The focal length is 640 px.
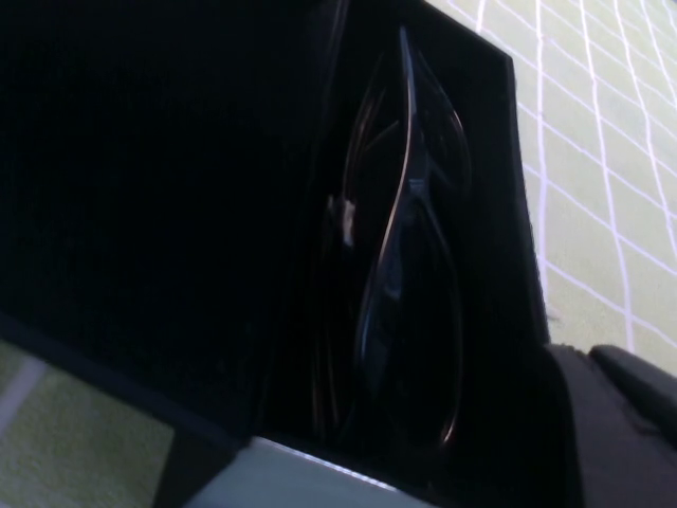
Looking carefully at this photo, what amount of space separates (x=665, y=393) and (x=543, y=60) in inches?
10.44

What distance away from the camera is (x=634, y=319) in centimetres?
22.9

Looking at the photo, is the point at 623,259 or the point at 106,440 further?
the point at 623,259

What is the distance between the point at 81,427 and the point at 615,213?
0.231 meters

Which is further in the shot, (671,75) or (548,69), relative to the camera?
(671,75)

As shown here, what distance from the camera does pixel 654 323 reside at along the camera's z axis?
9.23 inches

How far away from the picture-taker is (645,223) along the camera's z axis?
279mm

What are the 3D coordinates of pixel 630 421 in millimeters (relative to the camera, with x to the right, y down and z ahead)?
(40, 21, 87)

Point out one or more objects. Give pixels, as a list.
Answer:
- case (160, 212)

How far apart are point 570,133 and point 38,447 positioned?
0.843ft

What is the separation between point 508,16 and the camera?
12.99 inches

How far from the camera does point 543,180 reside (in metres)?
0.250

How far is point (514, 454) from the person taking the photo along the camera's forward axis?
4.35 inches

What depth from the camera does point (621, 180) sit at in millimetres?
292

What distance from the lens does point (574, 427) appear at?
0.085 metres

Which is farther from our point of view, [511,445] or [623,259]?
[623,259]

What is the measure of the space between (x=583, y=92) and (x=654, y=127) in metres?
0.059

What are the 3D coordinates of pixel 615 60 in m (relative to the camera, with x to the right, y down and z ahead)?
(0.168, -0.124, 0.388)
